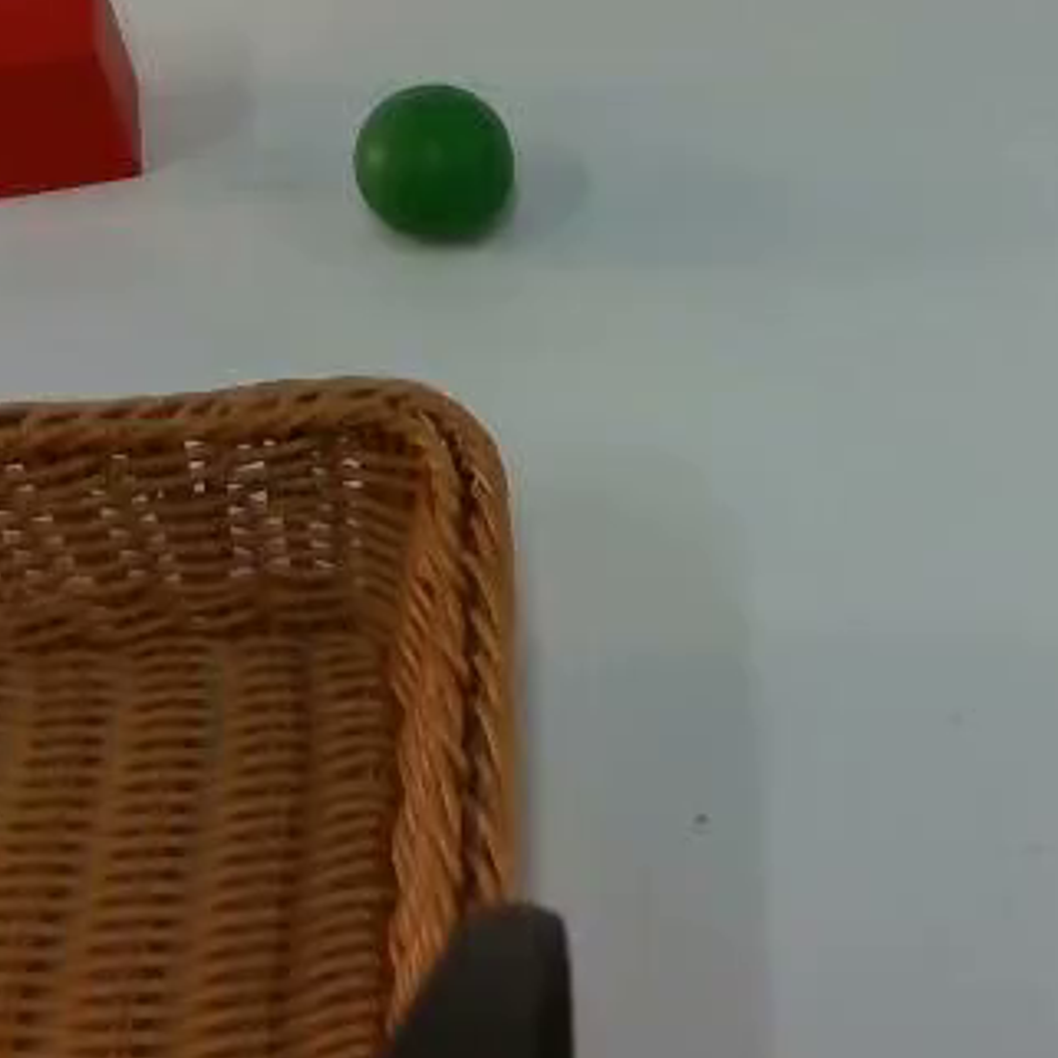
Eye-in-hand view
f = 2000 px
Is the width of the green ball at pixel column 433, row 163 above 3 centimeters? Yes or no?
Yes

